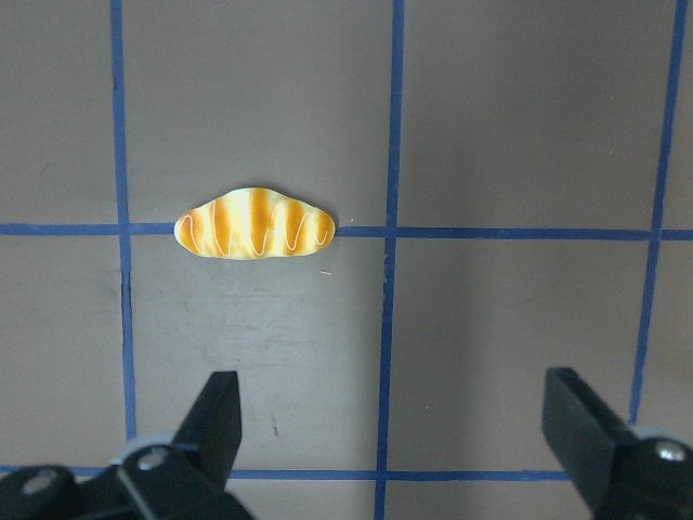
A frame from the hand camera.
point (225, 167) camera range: 45 centimetres
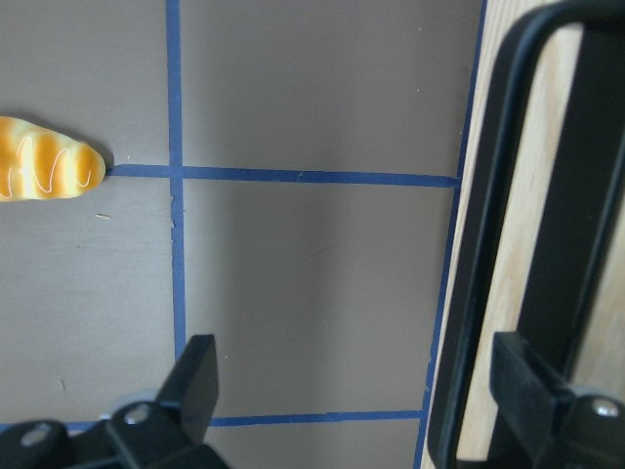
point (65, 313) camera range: 39 centimetres
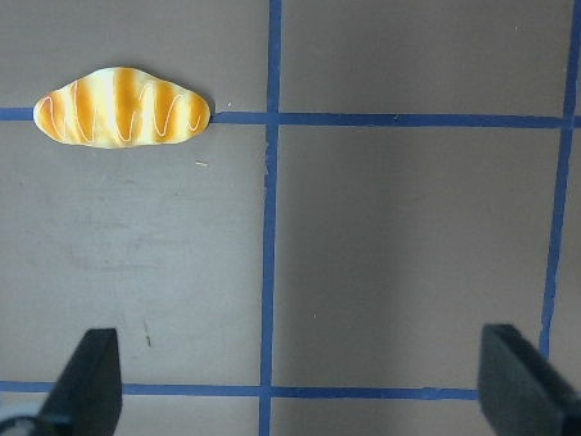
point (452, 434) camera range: 55 centimetres
